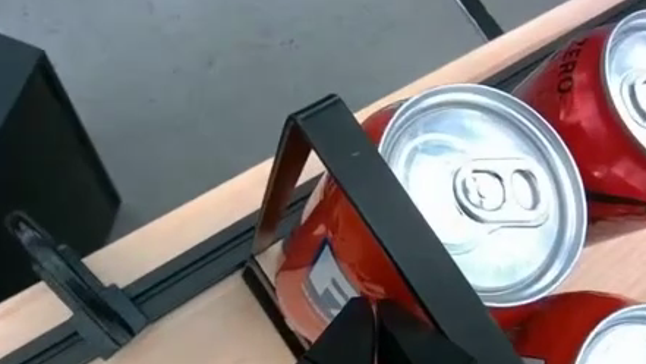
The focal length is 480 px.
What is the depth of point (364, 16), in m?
1.295
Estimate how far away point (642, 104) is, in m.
0.127
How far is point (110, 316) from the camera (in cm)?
20.9
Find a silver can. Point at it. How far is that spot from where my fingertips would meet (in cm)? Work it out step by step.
Where the fingertips would meet: pixel (373, 319), depth: about 11.0 cm
Silver can: pixel (476, 156), depth: about 11.4 cm
Ahead = object depth - fingertip depth = 11.4 - 11.0 = 0.4 cm
Right of the fingertips: about 2.5 cm
Down from the fingertips: about -3.8 cm
Straight-line distance = sqrt(ahead^2 + right^2 + down^2) = sqrt(0.4^2 + 2.5^2 + (-3.8)^2) = 4.6 cm
